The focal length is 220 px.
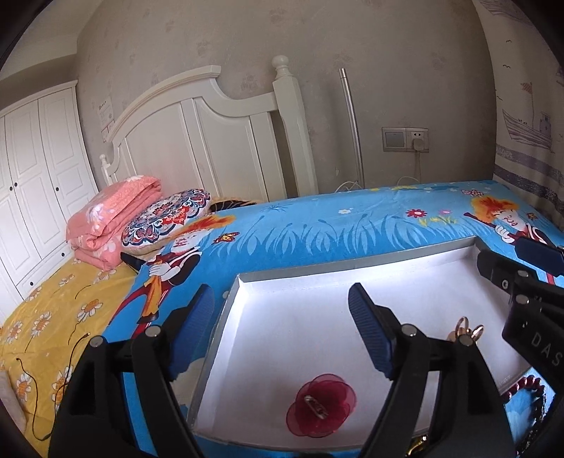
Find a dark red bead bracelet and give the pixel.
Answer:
(529, 388)

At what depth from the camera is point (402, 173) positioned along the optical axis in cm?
67.8

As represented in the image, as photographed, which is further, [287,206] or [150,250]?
[150,250]

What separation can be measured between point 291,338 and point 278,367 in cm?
3.0

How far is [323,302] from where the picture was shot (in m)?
0.20

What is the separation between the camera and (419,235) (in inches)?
10.37

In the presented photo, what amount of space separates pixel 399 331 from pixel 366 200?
353 mm

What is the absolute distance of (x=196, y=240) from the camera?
1.245ft

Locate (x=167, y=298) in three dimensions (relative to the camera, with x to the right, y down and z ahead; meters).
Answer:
(-0.157, 0.092, 0.261)

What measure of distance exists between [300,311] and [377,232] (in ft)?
0.56

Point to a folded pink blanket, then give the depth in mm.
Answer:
(113,218), 763 mm

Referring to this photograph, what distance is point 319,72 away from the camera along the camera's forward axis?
595 millimetres

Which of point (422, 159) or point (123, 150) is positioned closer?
point (422, 159)

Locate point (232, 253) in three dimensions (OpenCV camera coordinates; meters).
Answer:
(-0.074, 0.033, 0.325)

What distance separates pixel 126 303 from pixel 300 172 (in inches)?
26.01

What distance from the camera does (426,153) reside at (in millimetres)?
603

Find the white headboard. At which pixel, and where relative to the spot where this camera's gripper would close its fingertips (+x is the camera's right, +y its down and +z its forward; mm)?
[212,141], offset (-288, -413, 690)

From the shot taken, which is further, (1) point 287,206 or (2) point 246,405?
(1) point 287,206

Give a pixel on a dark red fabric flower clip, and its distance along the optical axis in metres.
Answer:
(321, 405), 0.103 metres

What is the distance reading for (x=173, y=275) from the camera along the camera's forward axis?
0.30 m

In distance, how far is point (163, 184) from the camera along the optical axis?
104.9 centimetres

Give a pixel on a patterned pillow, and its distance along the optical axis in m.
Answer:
[166,215], 0.611 m
